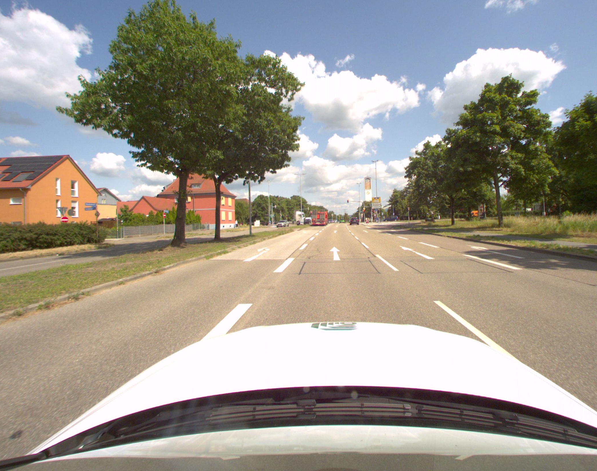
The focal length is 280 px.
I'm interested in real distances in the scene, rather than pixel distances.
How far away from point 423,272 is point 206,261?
7677mm

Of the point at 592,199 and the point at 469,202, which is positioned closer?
the point at 592,199

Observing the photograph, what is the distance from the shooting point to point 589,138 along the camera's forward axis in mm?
12016

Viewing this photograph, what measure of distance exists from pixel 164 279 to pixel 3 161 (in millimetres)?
51655

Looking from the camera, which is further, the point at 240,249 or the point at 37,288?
the point at 240,249

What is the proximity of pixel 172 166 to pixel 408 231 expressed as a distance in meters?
23.6

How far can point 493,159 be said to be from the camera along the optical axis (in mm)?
20871

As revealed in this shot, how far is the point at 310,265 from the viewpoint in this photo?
917 centimetres

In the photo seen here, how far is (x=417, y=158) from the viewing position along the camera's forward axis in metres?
35.2

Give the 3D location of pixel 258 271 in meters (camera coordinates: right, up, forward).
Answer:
(-1.13, -1.02, 8.55)

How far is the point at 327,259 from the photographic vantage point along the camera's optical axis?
10.4 m

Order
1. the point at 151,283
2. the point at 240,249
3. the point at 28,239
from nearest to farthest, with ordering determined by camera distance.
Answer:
1. the point at 151,283
2. the point at 240,249
3. the point at 28,239

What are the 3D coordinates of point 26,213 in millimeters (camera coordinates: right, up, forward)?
(-32274, 2765, 37494)

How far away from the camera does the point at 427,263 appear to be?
8.94m

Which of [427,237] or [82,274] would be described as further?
[427,237]

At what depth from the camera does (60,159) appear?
1612 inches

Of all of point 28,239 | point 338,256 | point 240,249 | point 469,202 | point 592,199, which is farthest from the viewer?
point 469,202

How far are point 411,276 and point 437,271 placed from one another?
1.15 metres

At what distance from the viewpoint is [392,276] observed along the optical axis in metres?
7.12

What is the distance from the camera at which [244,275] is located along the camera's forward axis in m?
7.92

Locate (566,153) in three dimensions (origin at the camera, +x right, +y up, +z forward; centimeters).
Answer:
(1466, 439, 1337)

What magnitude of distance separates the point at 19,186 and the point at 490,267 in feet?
161

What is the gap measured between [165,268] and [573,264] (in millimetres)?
12735
